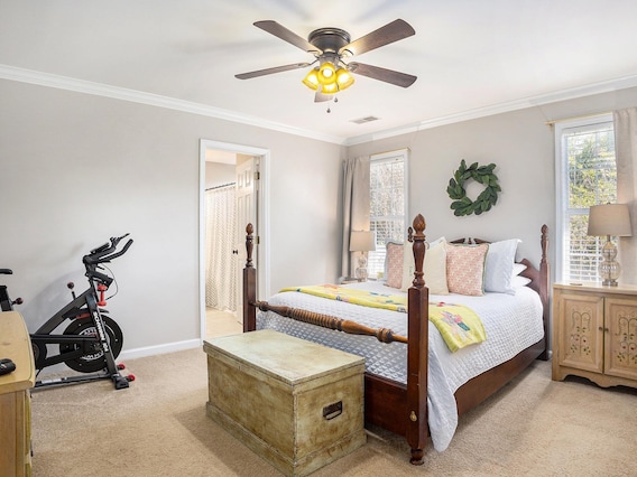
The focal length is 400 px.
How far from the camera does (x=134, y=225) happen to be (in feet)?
12.8

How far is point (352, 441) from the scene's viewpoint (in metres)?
2.18

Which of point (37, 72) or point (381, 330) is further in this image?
point (37, 72)

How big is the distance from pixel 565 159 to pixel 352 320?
2691 millimetres

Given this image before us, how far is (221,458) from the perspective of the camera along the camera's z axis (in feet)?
7.08

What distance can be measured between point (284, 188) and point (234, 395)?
3075mm

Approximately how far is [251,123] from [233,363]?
123 inches

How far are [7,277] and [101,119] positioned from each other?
154cm

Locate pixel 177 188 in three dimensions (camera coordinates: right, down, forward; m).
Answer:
(-1.43, -0.51, 4.16)

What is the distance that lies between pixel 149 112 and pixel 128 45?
1134mm

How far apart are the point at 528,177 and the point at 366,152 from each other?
2195 mm

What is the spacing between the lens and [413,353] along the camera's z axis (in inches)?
80.1

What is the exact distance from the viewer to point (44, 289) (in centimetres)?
345

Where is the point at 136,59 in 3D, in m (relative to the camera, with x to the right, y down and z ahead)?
(-1.39, -1.37, 3.12)

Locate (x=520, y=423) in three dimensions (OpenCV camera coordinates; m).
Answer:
(1.27, 1.17, 2.48)

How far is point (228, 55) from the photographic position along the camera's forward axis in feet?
9.94

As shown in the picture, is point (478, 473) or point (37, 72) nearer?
point (478, 473)

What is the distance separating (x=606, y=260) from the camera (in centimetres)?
316

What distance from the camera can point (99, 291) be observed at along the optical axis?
3.41 m

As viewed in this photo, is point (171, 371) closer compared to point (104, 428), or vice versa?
point (104, 428)

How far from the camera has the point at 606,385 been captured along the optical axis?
2.98 metres

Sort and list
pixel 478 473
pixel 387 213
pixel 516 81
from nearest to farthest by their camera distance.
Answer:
1. pixel 478 473
2. pixel 516 81
3. pixel 387 213

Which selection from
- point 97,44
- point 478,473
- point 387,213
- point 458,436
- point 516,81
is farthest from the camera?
point 387,213
